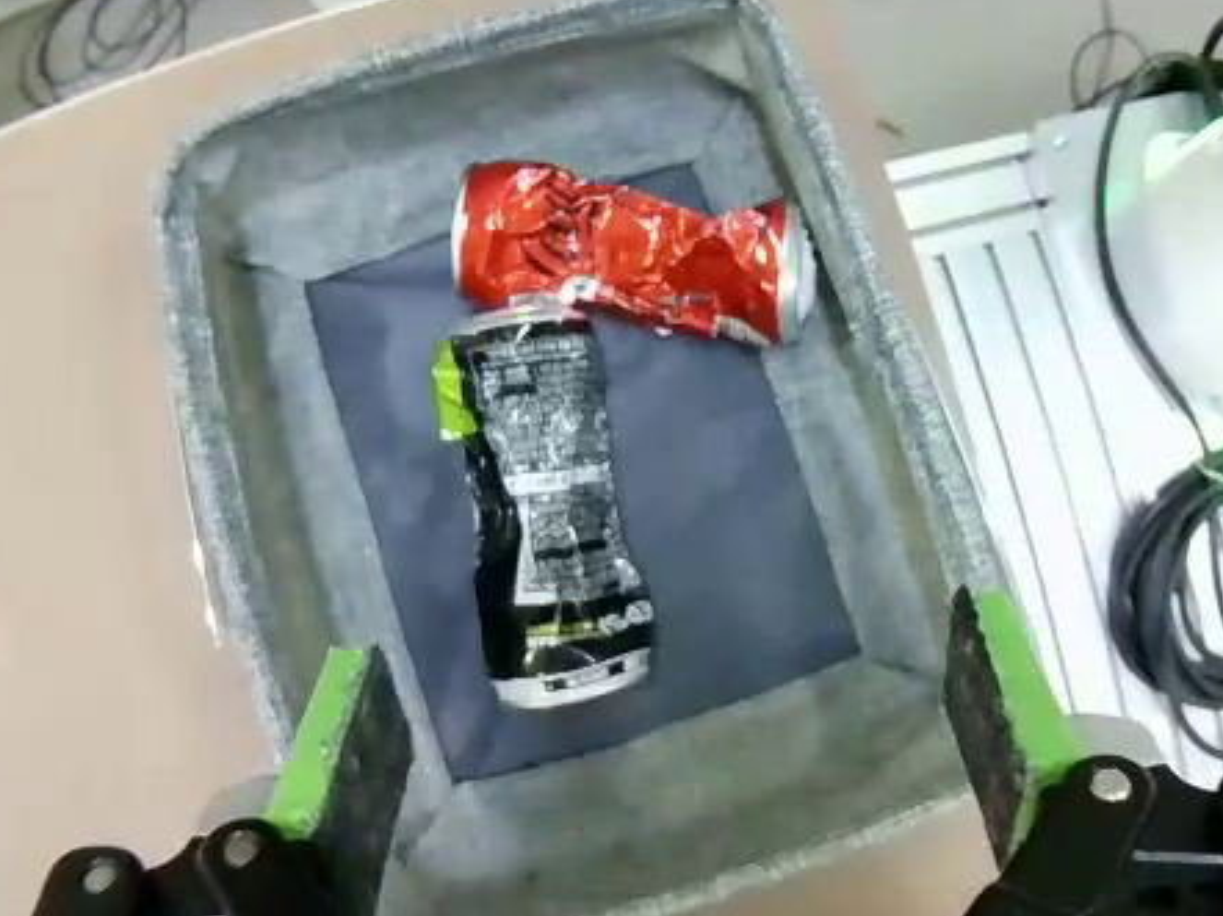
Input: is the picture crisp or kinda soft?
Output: it's kinda soft, with the fine details looking smeared.
Input: Determine whether the dark can located at [540, 507] is narrower than 80 mm. True or false?
Output: True
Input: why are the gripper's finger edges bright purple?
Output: they're actually bright green, not purple.
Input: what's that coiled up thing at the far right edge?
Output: a bundle of dark cable
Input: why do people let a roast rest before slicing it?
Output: resting helps the meat hold onto its juices when it's cut.
Input: What's the overall length of the dark can located at [540, 507], in millimetres?
Output: 134 mm
Input: What's the depth of the dark can located at [540, 507] in this frame, in millimetres?
Output: 332 mm
